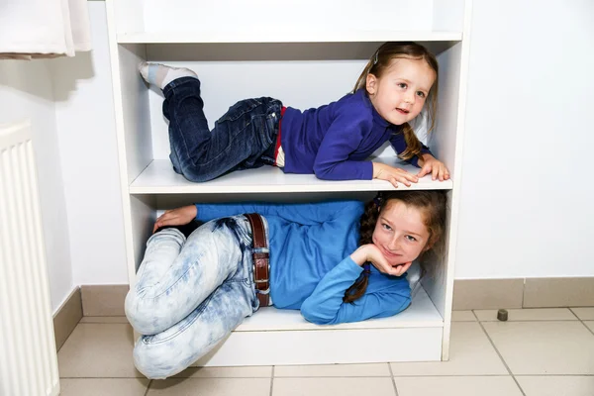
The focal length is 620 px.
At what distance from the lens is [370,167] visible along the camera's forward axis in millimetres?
1489

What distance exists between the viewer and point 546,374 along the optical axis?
154cm

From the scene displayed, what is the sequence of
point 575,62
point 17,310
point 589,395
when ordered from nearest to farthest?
point 17,310 < point 589,395 < point 575,62

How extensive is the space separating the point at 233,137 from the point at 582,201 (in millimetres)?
1048

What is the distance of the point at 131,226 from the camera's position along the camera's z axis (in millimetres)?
1487

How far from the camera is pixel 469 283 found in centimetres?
187

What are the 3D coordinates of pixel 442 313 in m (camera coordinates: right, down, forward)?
(0.37, 0.29, 1.59)

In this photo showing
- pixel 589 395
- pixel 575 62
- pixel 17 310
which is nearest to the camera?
pixel 17 310

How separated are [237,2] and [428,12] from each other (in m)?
0.51

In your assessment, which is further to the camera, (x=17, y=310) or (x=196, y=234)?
(x=196, y=234)

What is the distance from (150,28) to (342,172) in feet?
2.12

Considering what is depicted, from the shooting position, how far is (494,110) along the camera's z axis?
1732mm

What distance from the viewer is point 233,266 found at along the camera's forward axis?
1530mm

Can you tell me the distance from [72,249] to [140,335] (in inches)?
15.3

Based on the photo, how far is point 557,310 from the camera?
188cm

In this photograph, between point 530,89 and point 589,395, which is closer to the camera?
point 589,395

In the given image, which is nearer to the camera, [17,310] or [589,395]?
[17,310]

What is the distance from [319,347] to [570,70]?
1.02 meters

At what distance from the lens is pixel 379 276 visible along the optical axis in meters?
1.61

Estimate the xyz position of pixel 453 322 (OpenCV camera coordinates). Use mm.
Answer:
(456, 361, 1810)

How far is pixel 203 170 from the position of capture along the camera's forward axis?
1.49 metres

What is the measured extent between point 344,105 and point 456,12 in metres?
0.33

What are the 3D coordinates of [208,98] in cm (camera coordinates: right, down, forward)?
(-24, -27, 171)
